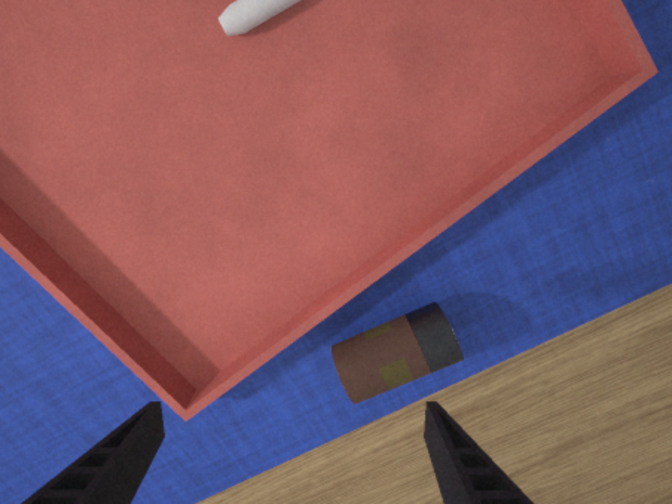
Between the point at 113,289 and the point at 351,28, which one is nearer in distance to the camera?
the point at 351,28

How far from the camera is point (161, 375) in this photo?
21.5 cm

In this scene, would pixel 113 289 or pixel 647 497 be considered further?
pixel 647 497

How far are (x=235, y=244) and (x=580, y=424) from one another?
3.693ft

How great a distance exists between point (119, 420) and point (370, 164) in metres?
0.210

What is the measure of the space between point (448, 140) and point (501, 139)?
2.6 centimetres

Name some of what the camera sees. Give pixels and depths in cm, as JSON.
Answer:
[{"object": "battery", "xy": [396, 353], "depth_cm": 20.0}, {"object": "plug", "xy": [265, 2], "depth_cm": 17.2}, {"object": "tray", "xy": [254, 139], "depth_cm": 19.7}]

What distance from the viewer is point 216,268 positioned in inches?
8.41

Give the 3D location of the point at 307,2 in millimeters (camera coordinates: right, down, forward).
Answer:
(-13, -113, 183)

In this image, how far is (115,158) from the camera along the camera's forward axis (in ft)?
0.646

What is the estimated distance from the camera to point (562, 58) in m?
0.194

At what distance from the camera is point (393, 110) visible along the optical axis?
0.646 ft

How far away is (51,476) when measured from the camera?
0.247 meters

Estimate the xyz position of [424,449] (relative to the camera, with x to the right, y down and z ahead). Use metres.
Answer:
(0.221, 0.496, 1.017)

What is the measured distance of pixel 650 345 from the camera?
96.4cm

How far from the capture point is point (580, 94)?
0.199 m

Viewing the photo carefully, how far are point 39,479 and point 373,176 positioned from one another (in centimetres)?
27.7
